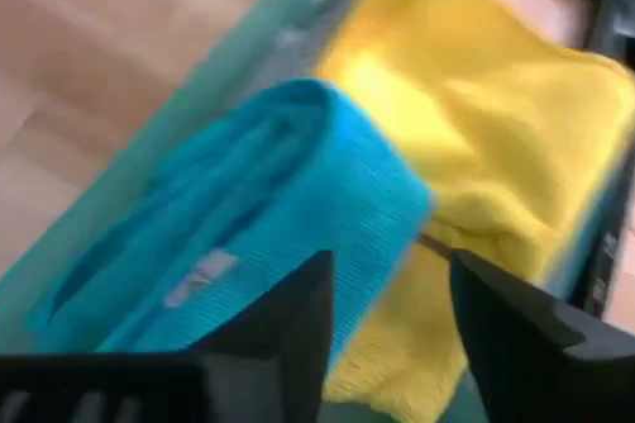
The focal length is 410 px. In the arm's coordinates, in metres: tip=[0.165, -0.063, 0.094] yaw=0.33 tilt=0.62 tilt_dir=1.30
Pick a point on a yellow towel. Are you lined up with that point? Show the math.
Yellow towel: pixel (501, 132)
Going straight down, the gripper lands at: (348, 264)
Gap right in the picture ≈ 0.091 m
Gap up in the picture ≈ 0.064 m
Picture right, in the arm's axes = (cos(yaw), sin(yaw)) = (cos(0.33), sin(0.33)) = (0.946, 0.324)
Picture up, in the arm's axes = (-sin(yaw), cos(yaw)) = (-0.324, 0.946)
Move = gap right × picture right + gap up × picture up = 0.091 × (0.946, 0.324) + 0.064 × (-0.324, 0.946) = (0.065, 0.090) m
New position = tip + move = (0.165, -0.063) + (0.065, 0.090) = (0.230, 0.027) m
Distance to move = √(0.065² + 0.090²) = 0.111 m
Lined up (within 0.02 m)? 0.111 ≥ 0.02, so no
